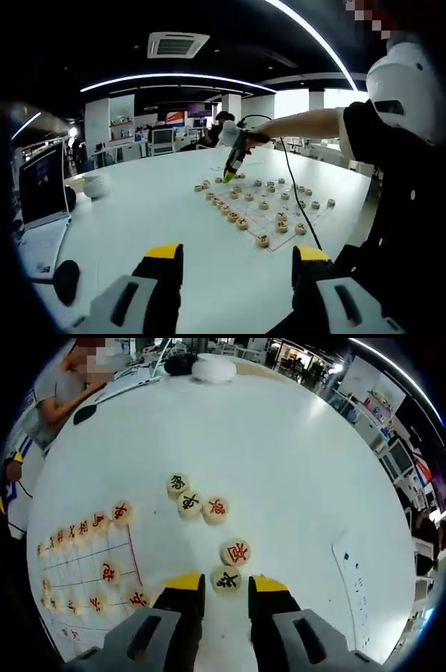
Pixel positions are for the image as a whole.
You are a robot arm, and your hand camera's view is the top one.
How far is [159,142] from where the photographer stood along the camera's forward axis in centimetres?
247.9

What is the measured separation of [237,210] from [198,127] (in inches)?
130.95

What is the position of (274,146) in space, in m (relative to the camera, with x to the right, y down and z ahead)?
(1.326, -1.063, 4.566)

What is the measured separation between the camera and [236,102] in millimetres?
5965

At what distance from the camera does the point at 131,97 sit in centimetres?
284.0

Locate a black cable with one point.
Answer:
(297, 194)

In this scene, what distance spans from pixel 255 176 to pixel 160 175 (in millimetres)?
419

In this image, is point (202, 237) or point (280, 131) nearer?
point (202, 237)

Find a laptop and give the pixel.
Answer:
[41, 184]

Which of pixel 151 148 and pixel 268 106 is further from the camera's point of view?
pixel 268 106

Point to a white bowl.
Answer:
[93,184]

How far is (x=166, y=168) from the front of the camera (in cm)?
70.5

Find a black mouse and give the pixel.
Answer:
[66, 278]

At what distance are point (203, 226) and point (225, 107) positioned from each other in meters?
6.698

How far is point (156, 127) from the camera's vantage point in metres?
2.354

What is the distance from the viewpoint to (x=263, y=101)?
552.9 centimetres

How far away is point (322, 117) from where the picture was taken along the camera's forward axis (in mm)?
306

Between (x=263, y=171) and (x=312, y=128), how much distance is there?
1.118 ft

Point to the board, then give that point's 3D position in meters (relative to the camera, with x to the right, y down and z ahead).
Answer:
(268,226), at (0.075, 0.101, 0.300)

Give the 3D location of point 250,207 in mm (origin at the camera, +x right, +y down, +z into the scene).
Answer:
(40, 72, 372)

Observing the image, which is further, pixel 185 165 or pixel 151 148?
pixel 151 148

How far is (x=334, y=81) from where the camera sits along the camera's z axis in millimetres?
2933
